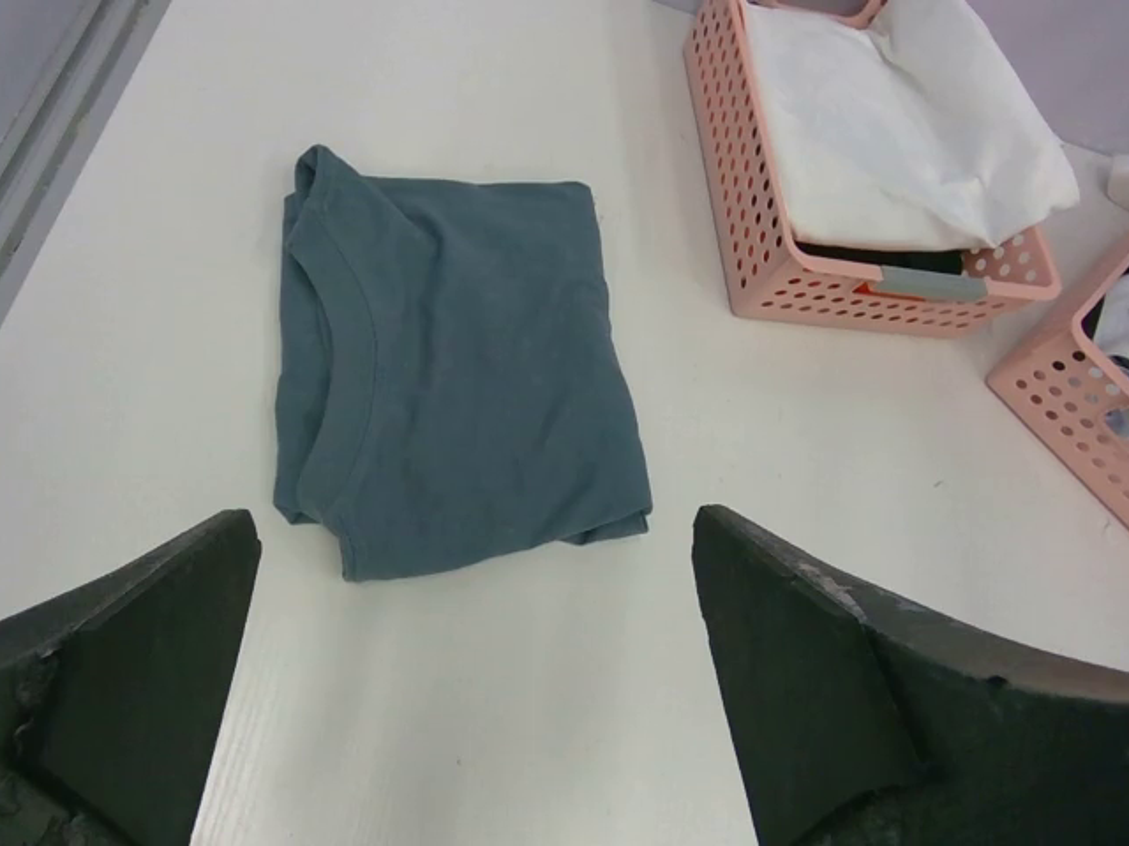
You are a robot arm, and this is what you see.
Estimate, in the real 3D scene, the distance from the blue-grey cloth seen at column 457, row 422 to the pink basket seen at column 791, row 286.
about 9.5 inches

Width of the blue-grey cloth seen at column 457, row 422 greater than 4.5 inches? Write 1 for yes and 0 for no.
1

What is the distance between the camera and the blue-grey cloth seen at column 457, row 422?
about 16.8 inches

